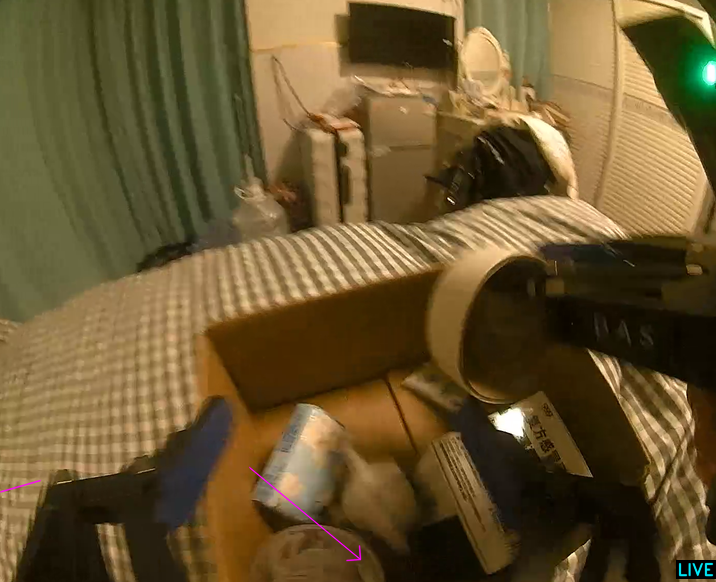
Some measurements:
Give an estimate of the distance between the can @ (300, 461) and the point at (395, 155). 169 cm or so.
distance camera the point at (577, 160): That's 189 cm.
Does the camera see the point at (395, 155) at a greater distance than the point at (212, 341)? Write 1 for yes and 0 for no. 1
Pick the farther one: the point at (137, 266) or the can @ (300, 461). I'd go with the point at (137, 266).
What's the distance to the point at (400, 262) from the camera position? Roughly 40 cm from the viewpoint.
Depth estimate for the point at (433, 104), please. Around 153 cm.
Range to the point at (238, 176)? It's 181 cm away.
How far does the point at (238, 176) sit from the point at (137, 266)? Roughly 84 cm.
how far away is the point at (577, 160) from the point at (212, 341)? That's roughly 270 cm.
